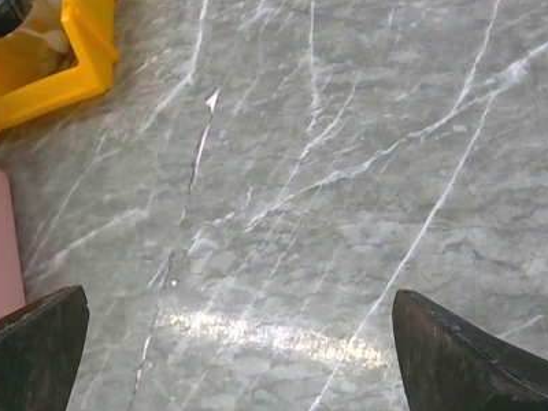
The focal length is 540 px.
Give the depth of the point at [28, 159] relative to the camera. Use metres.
0.519
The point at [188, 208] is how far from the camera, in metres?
0.425
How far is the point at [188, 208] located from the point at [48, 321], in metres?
0.305
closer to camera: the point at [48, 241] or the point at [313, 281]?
point at [313, 281]
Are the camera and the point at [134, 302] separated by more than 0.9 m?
nope
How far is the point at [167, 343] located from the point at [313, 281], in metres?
0.116
